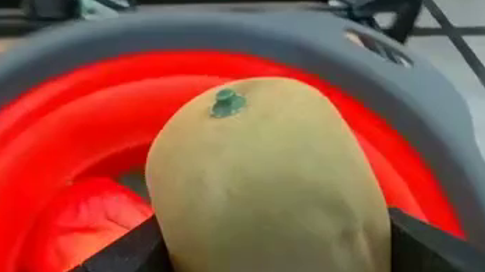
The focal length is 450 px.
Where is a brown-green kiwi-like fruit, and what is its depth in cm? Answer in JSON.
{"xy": [272, 216], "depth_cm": 7.4}
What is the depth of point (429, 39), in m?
2.104
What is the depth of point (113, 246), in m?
0.082
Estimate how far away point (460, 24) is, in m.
2.205
